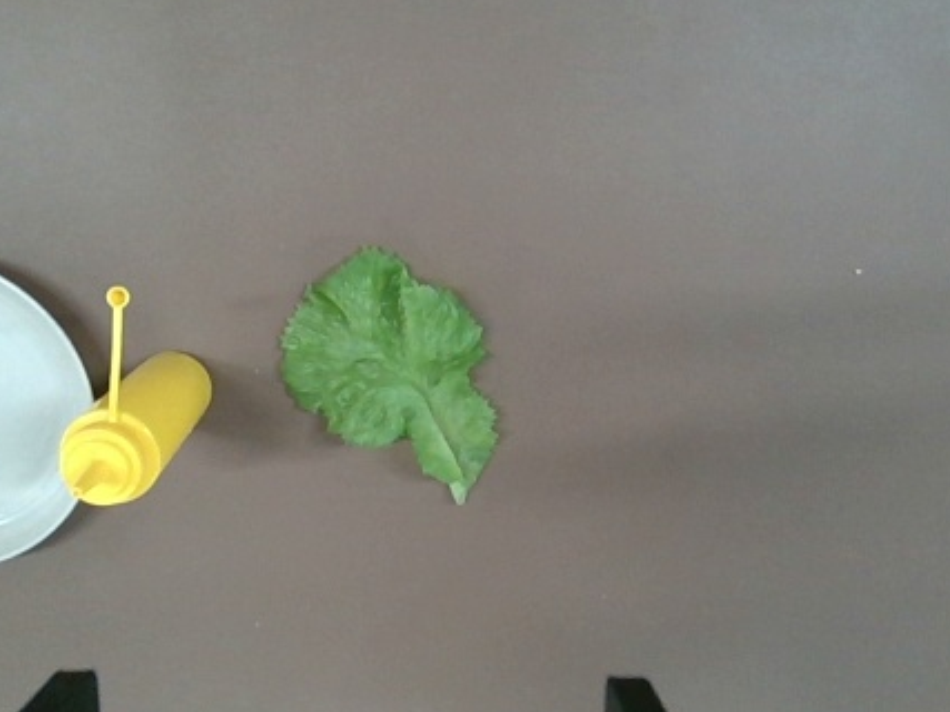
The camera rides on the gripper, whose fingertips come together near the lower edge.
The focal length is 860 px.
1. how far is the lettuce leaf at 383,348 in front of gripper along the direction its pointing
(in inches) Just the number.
14.7
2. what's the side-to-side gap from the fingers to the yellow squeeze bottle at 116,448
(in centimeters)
12.4 to the left
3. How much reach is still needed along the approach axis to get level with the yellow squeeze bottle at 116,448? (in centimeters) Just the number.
23.2
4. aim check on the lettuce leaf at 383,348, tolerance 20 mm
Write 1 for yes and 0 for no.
0
